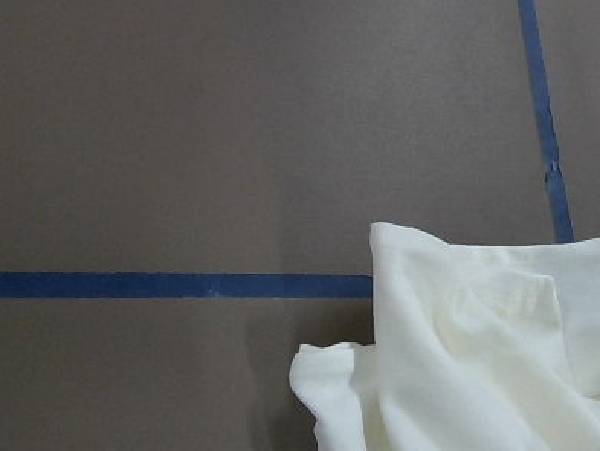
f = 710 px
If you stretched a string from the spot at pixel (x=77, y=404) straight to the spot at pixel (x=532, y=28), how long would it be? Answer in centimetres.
Approx. 28.4cm
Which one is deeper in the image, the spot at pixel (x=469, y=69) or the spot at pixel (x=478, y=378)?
The spot at pixel (x=469, y=69)
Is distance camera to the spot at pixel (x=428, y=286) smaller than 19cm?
No
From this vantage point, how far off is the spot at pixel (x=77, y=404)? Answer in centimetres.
Approx. 27.1cm
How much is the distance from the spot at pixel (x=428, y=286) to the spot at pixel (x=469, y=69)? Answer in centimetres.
Approx. 12.7cm
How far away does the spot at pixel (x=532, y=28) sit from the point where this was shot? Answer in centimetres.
Approx. 36.7cm
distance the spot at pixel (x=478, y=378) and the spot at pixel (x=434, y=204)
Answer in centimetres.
Approx. 8.8cm
